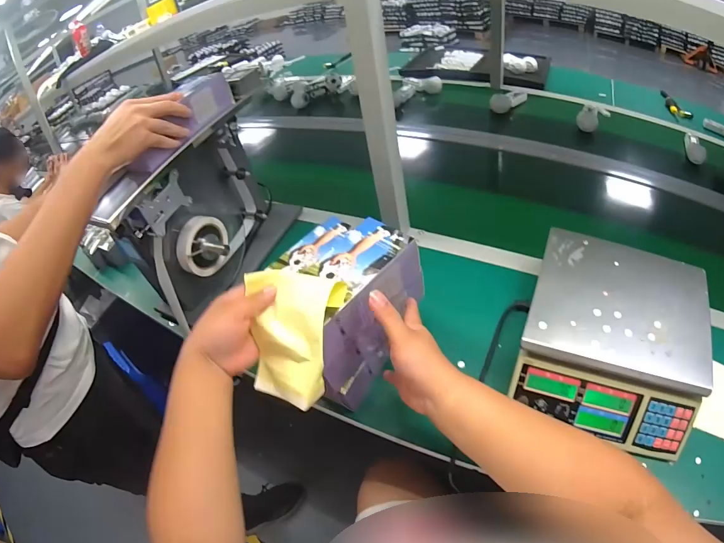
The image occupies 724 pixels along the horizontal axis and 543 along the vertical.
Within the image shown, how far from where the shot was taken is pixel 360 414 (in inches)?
20.12

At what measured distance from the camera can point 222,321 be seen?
15.53 inches

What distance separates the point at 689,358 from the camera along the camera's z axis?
34.8 centimetres

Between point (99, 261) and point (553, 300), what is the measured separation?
103.6 cm

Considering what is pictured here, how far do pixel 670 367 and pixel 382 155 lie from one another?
0.508 m

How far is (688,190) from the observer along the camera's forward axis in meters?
0.704

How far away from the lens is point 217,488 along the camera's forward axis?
314mm

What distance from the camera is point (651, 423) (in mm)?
358

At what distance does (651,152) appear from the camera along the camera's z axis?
0.828 metres

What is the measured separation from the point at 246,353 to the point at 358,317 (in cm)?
13.5

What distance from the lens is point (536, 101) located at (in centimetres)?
101.6

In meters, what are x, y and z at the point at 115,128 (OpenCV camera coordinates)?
(-0.331, -0.187, 0.409)

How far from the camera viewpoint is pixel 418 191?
141.4 cm

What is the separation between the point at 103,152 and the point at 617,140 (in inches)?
45.94

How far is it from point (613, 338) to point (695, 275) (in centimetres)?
20.4

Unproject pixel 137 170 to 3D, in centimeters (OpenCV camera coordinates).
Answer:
(-33.9, -15.2, 49.5)

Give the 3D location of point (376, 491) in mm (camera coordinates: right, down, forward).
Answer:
(14, 405, 638)
